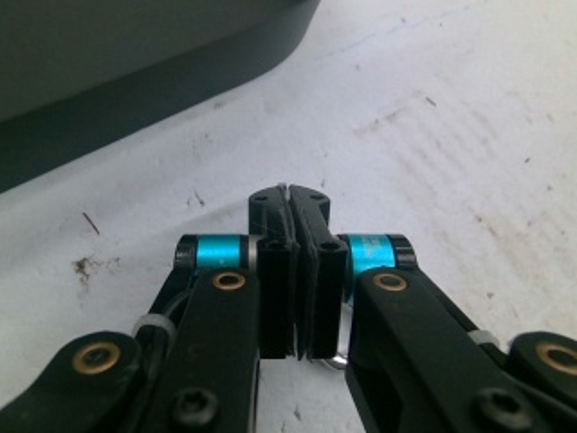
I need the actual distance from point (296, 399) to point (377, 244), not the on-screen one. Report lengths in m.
Around 0.056 m.
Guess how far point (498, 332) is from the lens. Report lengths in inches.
Around 5.8 in.
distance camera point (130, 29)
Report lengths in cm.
Around 14.5 cm.
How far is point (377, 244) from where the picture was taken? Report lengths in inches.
Around 3.5 in.
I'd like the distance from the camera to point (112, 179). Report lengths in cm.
Around 12.1 cm.
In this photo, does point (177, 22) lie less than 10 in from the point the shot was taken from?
Yes.
